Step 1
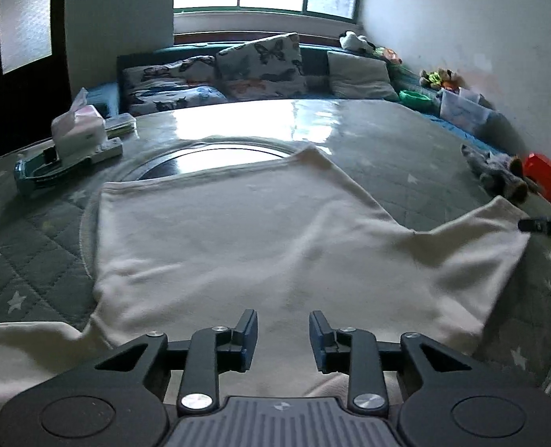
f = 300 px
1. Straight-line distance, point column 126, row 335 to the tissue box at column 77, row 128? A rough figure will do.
36 cm
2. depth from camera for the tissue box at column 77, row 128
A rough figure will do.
36 cm
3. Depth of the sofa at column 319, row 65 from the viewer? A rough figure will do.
210 cm
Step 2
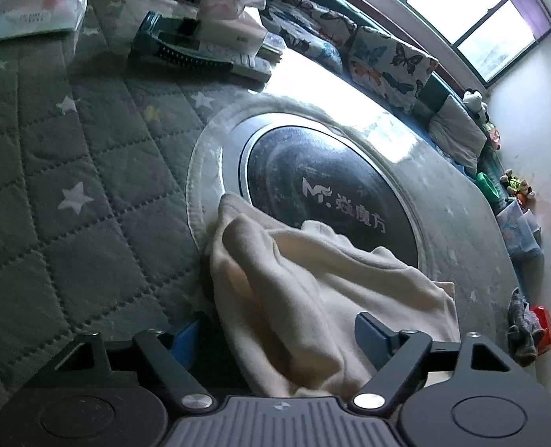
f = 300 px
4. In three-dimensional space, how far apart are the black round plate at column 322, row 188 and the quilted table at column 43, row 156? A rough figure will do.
25 cm
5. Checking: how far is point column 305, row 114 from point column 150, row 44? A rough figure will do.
21 cm
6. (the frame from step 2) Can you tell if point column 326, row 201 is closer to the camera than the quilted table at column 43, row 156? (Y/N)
N
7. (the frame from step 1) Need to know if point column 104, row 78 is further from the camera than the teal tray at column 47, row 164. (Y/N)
Y
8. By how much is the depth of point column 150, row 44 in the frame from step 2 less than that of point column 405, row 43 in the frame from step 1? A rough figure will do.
204 cm
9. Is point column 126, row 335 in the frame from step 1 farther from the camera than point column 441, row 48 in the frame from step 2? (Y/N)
N
